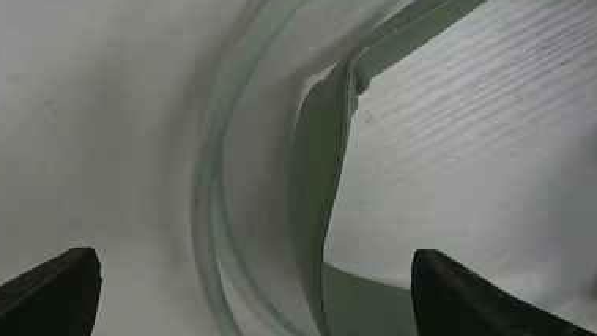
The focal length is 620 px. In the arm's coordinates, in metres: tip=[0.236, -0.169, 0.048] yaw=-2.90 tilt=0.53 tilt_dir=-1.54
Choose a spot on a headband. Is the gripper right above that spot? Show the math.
Headband: at (323, 204)
Where the gripper would land: (251, 197)
Gap right in the image ≈ 0.014 m
Gap up in the image ≈ 0.017 m
Image right, in the arm's axes = (cos(yaw), sin(yaw)) = (cos(-2.90), sin(-2.90)) = (-0.971, -0.239)
Image up, in the arm's axes = (-sin(yaw), cos(yaw)) = (0.239, -0.971)
Move = gap right * image right + gap up * image up = 0.014 * (-0.971, -0.239) + 0.017 * (0.239, -0.971) = (-0.010, -0.020) m
New position = tip + move = (0.236, -0.169) + (-0.010, -0.020) = (0.226, -0.189) m
Distance to move = sqrt((-0.010)^2 + (-0.020)^2) = 0.022 m
Lined up (within 0.02 m)? 0.022 >= 0.02, so no
